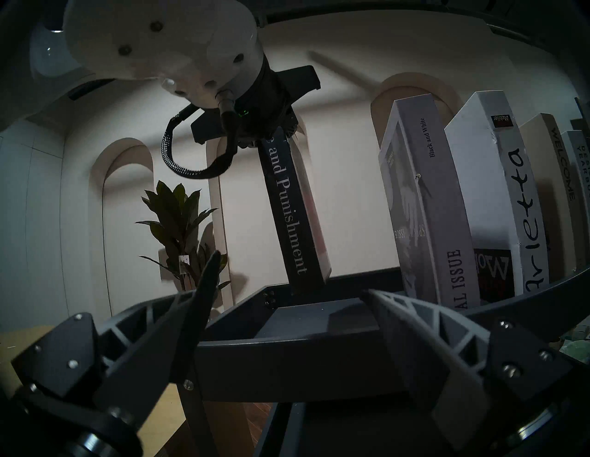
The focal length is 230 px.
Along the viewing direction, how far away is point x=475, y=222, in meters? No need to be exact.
Its depth is about 0.26m.
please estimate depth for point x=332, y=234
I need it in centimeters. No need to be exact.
Roughly 153cm from the viewpoint.
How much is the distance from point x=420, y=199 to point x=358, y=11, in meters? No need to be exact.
Roughly 2.50m.
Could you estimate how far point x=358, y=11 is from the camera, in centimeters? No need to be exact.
167cm from the camera.
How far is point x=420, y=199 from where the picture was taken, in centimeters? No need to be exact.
Roughly 21cm.
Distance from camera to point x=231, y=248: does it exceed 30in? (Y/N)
Y.
